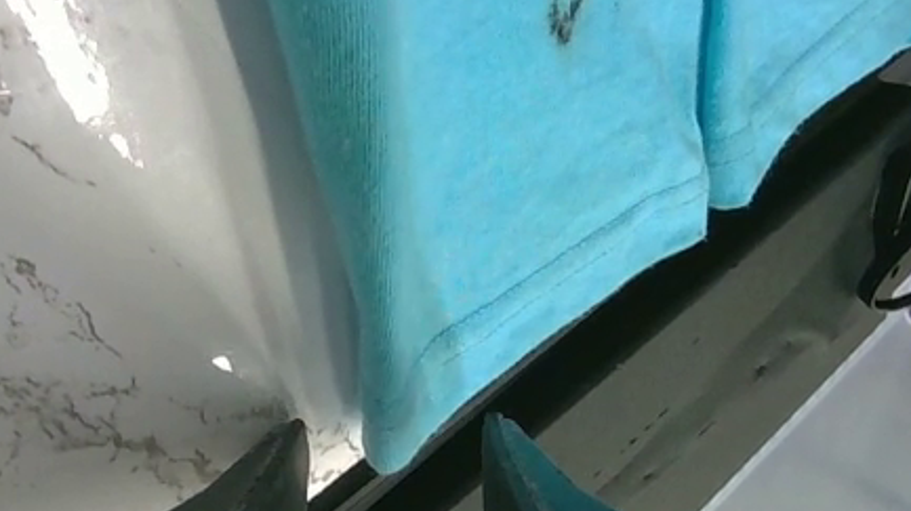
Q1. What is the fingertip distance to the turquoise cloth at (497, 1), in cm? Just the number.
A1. 7.6

